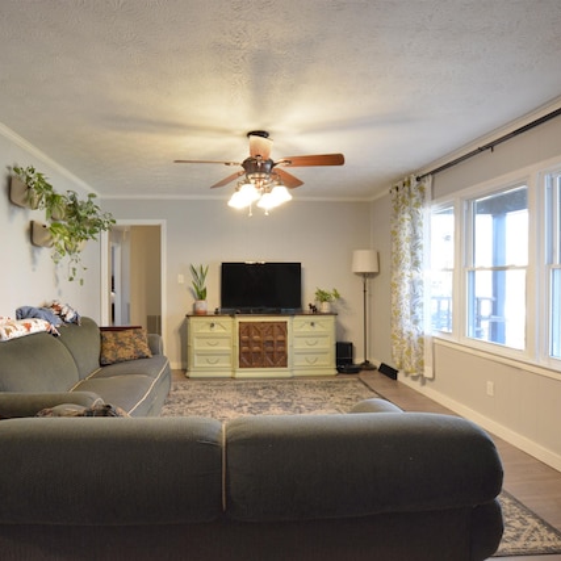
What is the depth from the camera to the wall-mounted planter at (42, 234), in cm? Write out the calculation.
Opposite edges: (39, 222), (39, 247)
Physical size across the view ≈ 22.0 cm
Size in pixels = 247 - 222 = 25 px
Focal length ≈ 370 px
Depth = focal length * physical size / size in pixels = 370 * 22.0 / 25 = 325.6 cm
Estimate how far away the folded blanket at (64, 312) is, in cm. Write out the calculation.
Opposite edges: (51, 301), (78, 323)
Physical size across the view ≈ 31.5 cm
Size in pixels = sqrt((78 - 51)^2 + (323 - 301)^2) = 35 px
Depth = focal length * physical size / size in pixels = 370 * 31.5 / 35 = 333.0 cm
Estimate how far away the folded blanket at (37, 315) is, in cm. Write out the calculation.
Opposite edges: (15, 311), (63, 321)
Physical size across the view ≈ 39.6 cm
Size in pixels = sqrt((63 - 15)^2 + (321 - 311)^2) = 49 px
Depth = focal length * physical size / size in pixels = 370 * 39.6 / 49 = 299.0 cm
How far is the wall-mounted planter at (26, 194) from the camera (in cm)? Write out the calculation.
Opposite edges: (8, 180), (38, 206)
Physical size across the view ≈ 30.7 cm
Size in pixels = sqrt((38 - 8)^2 + (206 - 180)^2) = 40 px
Depth = focal length * physical size / size in pixels = 370 * 30.7 / 40 = 284.0 cm
